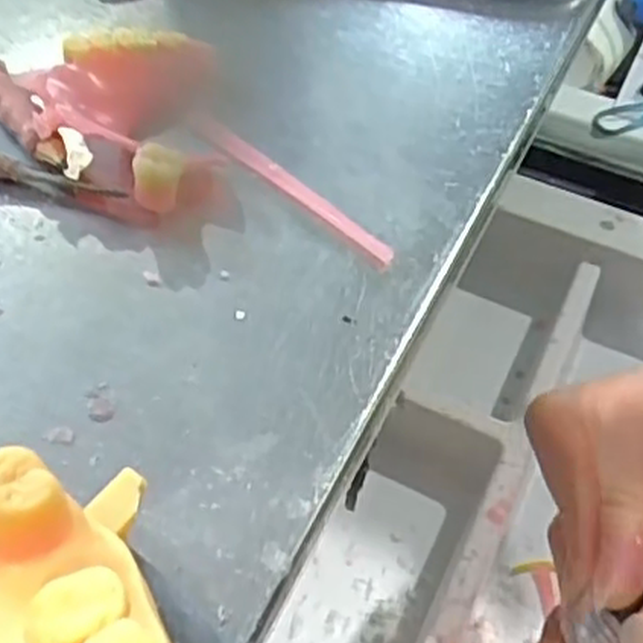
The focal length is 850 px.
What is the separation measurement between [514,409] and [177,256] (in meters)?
0.23

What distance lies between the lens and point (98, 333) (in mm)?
176

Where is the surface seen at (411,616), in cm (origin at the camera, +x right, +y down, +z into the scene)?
(3.3, 10.9, 31.6)

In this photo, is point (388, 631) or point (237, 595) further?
point (388, 631)

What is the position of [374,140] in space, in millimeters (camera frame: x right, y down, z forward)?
(14, -47, 220)

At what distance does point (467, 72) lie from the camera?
240mm

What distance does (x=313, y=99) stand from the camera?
227mm

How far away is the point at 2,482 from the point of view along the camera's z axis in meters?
0.09

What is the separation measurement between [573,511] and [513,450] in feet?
0.41

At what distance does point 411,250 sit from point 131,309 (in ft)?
0.22

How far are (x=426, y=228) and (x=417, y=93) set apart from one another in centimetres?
5.1

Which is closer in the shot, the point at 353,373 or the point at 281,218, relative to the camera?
the point at 353,373

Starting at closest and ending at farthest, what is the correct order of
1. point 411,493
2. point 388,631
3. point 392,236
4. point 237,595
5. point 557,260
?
point 237,595 → point 392,236 → point 388,631 → point 411,493 → point 557,260

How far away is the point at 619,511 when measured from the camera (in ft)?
0.62

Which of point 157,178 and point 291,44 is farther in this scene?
point 291,44

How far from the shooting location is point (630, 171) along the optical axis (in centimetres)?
45.1

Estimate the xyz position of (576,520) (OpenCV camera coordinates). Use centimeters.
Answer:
(6.2, 4.8, 20.7)

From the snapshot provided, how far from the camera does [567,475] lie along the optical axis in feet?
0.69

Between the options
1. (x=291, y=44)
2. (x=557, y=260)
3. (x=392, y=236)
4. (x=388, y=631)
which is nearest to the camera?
(x=392, y=236)

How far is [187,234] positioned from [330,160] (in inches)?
1.71

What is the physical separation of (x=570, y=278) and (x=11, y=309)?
0.966 ft

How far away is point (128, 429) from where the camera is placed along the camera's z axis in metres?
0.16

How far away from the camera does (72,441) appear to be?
0.16m
